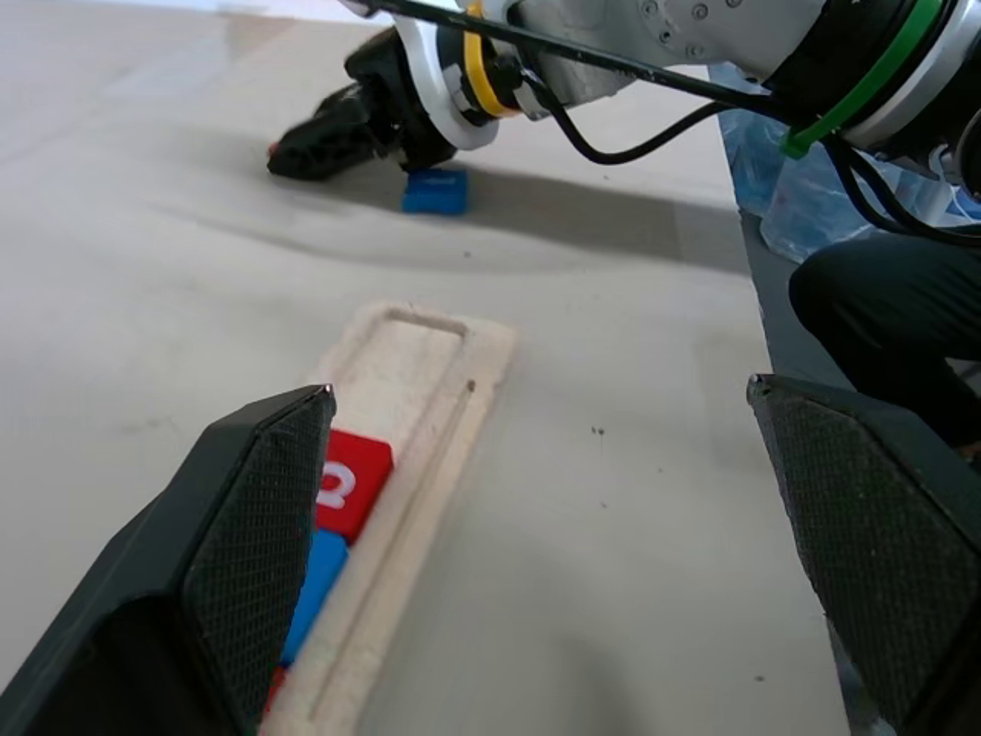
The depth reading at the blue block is 11in.
